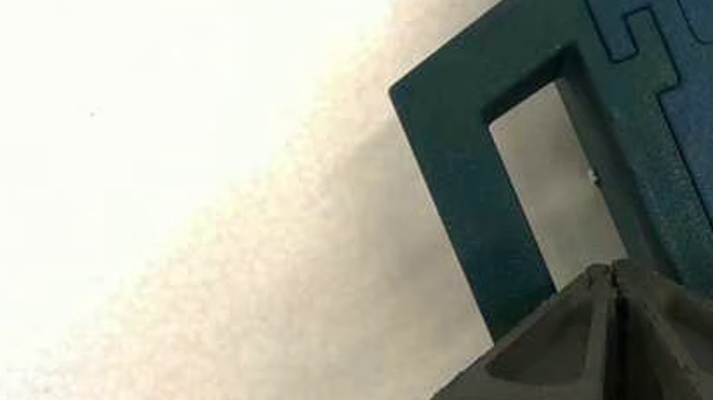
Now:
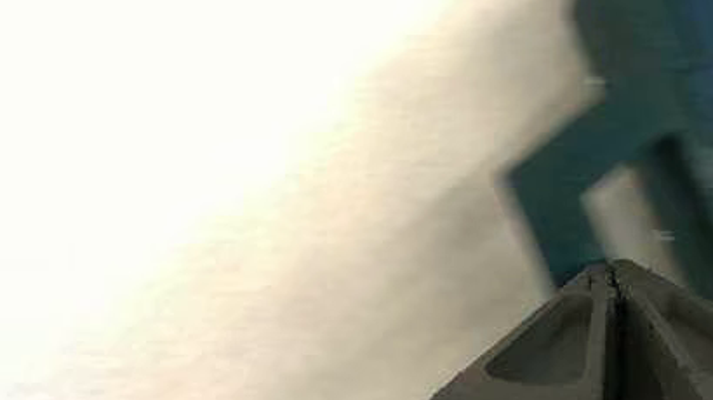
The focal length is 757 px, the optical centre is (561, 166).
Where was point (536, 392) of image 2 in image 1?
on the gripper
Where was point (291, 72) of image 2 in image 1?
[207, 6]
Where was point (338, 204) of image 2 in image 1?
[256, 145]
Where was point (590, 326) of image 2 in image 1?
on the gripper
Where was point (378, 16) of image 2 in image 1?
out of view
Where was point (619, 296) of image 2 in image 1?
on the gripper
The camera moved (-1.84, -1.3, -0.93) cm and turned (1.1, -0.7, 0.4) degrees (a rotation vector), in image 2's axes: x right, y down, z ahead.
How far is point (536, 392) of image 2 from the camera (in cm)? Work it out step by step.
Match in image 1: it moves with the camera, so can't triangulate
Estimated depth ≈ 8.6 cm
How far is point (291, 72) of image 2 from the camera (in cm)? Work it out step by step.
Match in image 1: (207, 6)
Lens distortion: small
With the camera's turn undone = (207, 6) rotated by (-1.1, 0.7, -0.4) degrees = (218, 24)
Parallax in x = 218 − 291 = -73 px
Pixels from centre = 218 − 561 = -343 px
Depth = (focal length × move right − pixels from centre × move ahead) / parallax = (757 × (-1.84) − (-343) × (-0.93)) / (-73) = (-1392.88 − 318.99) / (-73) = -1711.87 / (-73) = 23.5 cm
